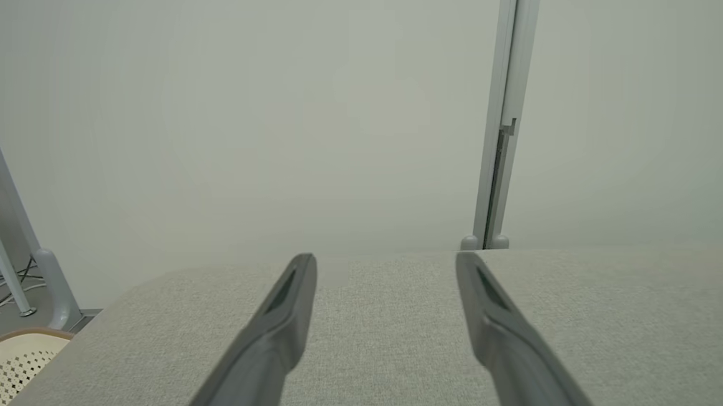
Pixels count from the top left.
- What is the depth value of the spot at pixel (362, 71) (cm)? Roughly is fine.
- Roughly 70 cm from the viewpoint.
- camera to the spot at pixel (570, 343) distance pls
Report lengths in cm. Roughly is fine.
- It's 28 cm away.
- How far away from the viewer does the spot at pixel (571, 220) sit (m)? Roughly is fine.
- The spot at pixel (571, 220) sits about 0.79 m away.
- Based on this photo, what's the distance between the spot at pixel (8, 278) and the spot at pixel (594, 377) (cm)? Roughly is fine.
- They're about 131 cm apart.
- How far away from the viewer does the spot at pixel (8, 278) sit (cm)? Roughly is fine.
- It's about 94 cm away.
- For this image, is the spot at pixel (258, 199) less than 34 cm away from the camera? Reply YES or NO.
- NO
